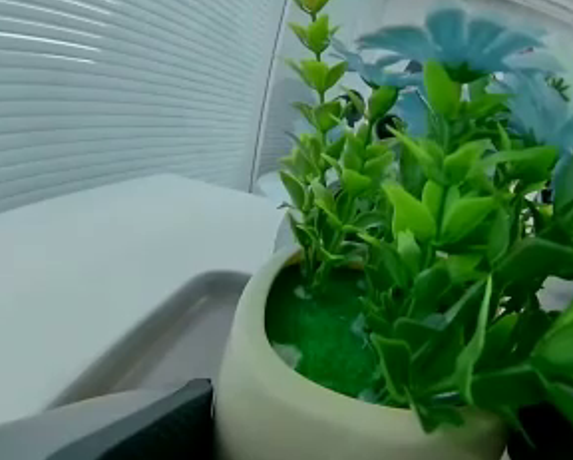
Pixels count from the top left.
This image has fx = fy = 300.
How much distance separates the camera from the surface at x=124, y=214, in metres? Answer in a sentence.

The surface at x=124, y=214 appears at a camera distance of 0.385 m.

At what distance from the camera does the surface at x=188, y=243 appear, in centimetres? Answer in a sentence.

Looking through the camera, the surface at x=188, y=243 is about 33.4 cm away.

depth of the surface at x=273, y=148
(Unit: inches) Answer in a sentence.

The z-distance from the camera to the surface at x=273, y=148 is 47.8 in.

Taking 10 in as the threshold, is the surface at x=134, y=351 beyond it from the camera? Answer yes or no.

No

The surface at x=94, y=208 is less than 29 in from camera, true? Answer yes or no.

Yes

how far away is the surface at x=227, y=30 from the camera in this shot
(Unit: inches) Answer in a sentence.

From where the picture was taken, the surface at x=227, y=30 is about 29.2 in away.

